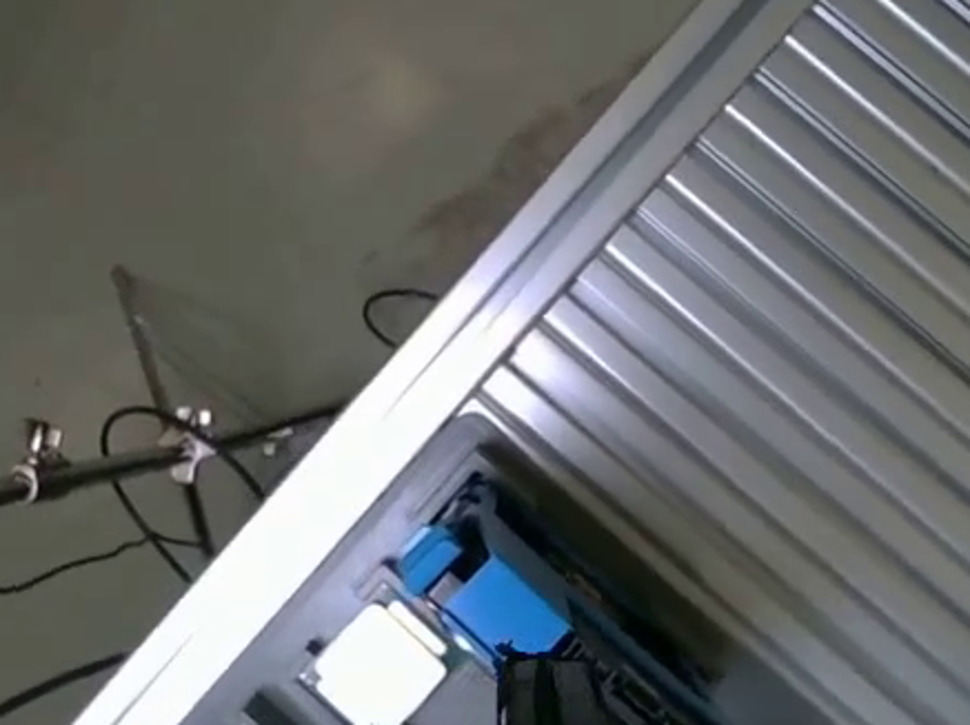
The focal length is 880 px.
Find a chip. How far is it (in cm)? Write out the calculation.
Location: (378, 672)
Endpoints: (337, 712), (424, 626)
Size in the image = √((424 - 337)² + (712 - 626)²) = 122 px
Real size ≈ 4.9 cm
Depth = focal length × real size / size in the image = 880 × 4.9 / 122 = 35.3 cm
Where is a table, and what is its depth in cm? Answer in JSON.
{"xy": [833, 331], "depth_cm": 36.9}
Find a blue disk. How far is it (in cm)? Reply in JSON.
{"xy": [491, 599], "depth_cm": 21.1}
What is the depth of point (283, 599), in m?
0.370
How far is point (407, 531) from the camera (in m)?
0.364
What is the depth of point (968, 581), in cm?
36.3
